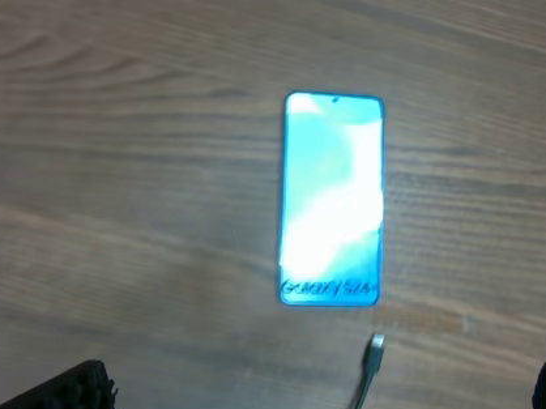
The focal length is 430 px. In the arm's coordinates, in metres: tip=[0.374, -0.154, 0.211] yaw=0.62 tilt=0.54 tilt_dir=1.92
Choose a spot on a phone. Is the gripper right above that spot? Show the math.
Phone: at (333, 149)
Spot straight below the gripper: (266, 298)
Gap right in the picture ≈ 0.047 m
Gap up in the picture ≈ 0.110 m
Picture right, in the arm's axes = (cos(yaw), sin(yaw)) = (cos(0.62), sin(0.62)) = (0.814, 0.581)
Picture up, in the arm's axes = (-sin(yaw), cos(yaw)) = (-0.581, 0.814)
Move = gap right * picture right + gap up * picture up = 0.047 * (0.814, 0.581) + 0.110 * (-0.581, 0.814) = (-0.026, 0.117) m
Target = tip + move = (0.374, -0.154) + (-0.026, 0.117) = (0.348, -0.037) m
Length of the move = sqrt((-0.026)^2 + 0.117^2) = 0.120 m
Lined up (within 0.02 m)? 0.120 >= 0.02, so no
